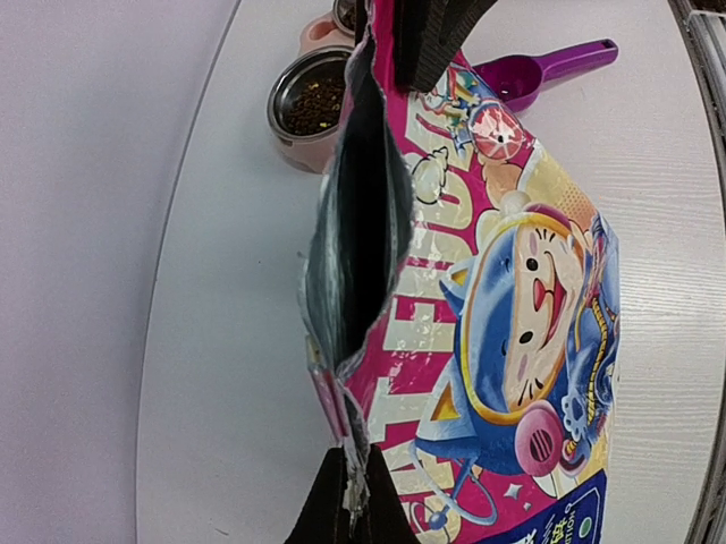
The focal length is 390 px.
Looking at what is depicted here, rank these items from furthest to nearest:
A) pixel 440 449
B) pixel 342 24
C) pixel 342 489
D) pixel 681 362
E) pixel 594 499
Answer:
pixel 342 24, pixel 681 362, pixel 594 499, pixel 440 449, pixel 342 489

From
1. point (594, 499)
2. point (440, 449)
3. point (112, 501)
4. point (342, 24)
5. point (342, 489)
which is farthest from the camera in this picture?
point (112, 501)

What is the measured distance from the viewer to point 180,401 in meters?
0.465

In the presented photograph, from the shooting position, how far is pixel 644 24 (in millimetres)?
306

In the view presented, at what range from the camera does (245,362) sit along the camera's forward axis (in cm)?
43.3

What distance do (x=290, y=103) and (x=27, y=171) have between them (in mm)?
349

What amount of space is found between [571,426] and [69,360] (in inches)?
21.88

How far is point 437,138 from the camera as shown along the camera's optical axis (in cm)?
11.0

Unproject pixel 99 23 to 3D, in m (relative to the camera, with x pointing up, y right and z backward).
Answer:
(0.353, -0.369, -0.399)

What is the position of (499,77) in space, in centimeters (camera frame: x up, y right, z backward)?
(19.0, 14.9, -34.0)

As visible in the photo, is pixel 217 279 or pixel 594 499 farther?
pixel 217 279

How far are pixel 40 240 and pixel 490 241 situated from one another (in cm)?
51.0

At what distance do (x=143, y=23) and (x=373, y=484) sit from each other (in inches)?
26.53

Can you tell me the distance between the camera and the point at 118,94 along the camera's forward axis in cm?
45.7

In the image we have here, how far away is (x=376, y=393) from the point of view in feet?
0.315

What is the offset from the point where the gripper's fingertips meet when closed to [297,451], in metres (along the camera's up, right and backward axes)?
(-0.149, -0.059, -0.291)

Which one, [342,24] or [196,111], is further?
[196,111]

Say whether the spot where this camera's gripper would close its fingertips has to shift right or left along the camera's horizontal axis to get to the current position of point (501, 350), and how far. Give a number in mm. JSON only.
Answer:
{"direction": "right", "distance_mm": 50}

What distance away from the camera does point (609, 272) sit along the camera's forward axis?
15.7 cm

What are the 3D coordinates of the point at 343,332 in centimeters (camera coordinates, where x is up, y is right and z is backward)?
(-1.4, -0.2, -7.7)

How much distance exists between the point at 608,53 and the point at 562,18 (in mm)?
87

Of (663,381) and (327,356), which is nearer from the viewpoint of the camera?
(327,356)

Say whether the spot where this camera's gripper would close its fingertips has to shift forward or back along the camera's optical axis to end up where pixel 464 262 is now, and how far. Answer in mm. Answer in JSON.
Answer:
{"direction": "forward", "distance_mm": 19}

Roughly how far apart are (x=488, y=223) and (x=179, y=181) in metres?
0.544

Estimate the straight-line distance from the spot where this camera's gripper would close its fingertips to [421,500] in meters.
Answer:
0.027

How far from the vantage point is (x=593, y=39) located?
13.08 inches

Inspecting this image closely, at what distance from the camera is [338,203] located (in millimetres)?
78
